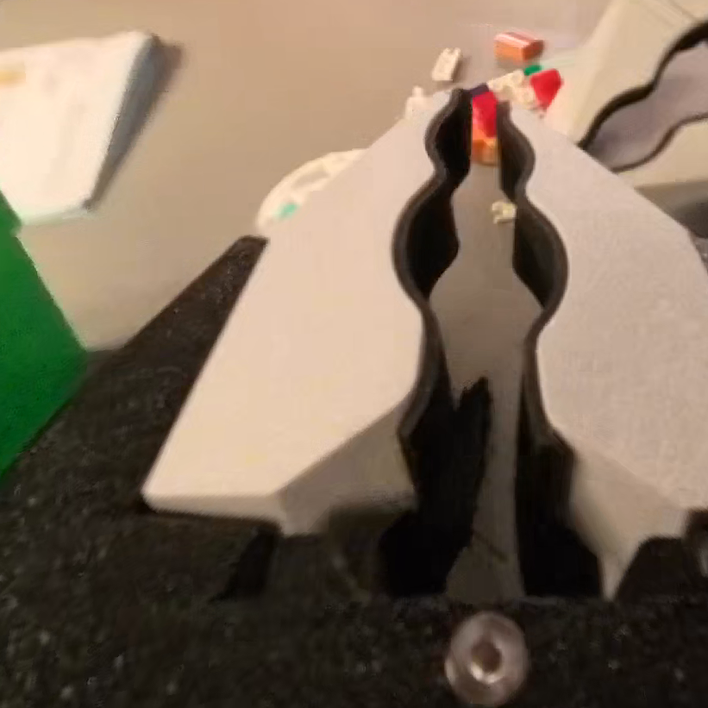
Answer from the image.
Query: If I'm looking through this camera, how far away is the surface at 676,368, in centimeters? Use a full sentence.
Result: From where the picture was taken, the surface at 676,368 is about 7.5 centimeters away.
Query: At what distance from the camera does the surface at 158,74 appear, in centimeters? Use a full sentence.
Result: Seen from the camera, the surface at 158,74 lies at a depth of 33.7 centimeters.
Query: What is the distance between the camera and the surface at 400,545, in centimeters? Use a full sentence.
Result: In camera coordinates, the surface at 400,545 has a depth of 17.7 centimeters.
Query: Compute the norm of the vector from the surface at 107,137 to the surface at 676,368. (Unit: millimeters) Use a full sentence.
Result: A string stretched from the surface at 107,137 to the surface at 676,368 would measure 279 millimeters.
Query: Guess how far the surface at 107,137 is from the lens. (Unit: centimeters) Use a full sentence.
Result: The range from the camera to the surface at 107,137 is 29.9 centimeters.
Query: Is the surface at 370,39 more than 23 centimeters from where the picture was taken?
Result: yep
